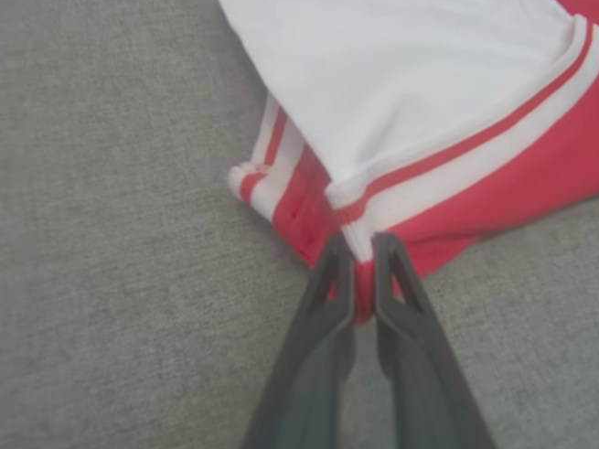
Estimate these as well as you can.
**Not the pixel distance, the real one: how far is point (109, 418) from point (403, 122)?**
10.7 centimeters

**Not the pixel distance, the real one: how far is point (273, 282) from point (475, 75)?**
9.5 centimeters

**Not the pixel distance, the real one: how far is point (433, 244) from point (579, 65)?**
9.5 centimeters

**How far away does point (403, 122) sit from the point where this was shot?**
13.2 centimeters

**Please report the distance between the lens and point (475, 75).**
14.4 centimeters

